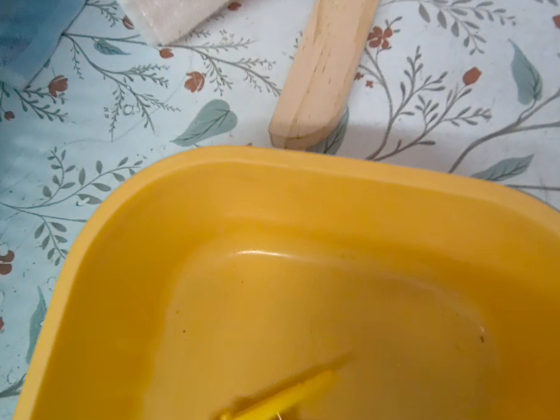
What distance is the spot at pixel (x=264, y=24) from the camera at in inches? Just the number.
8.8

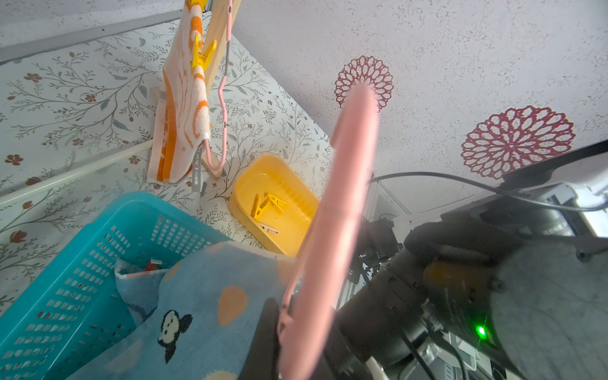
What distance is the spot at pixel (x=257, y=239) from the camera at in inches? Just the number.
17.5

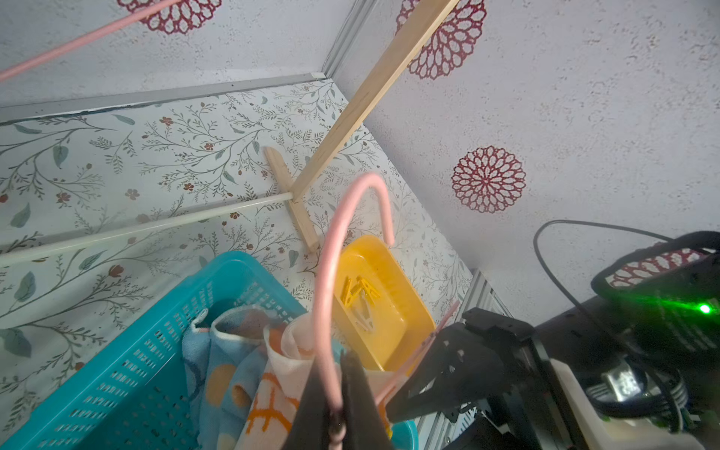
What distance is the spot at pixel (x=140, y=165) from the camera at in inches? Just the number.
14.9

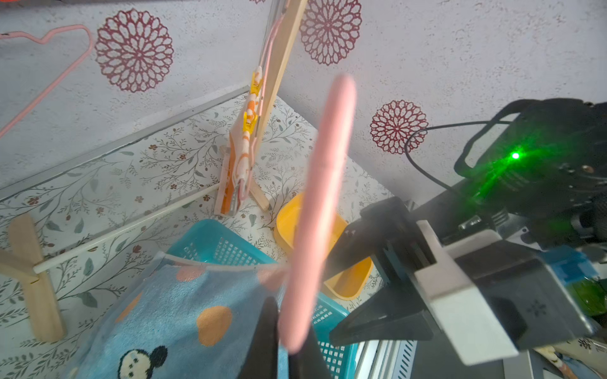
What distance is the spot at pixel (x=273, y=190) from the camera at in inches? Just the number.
23.1

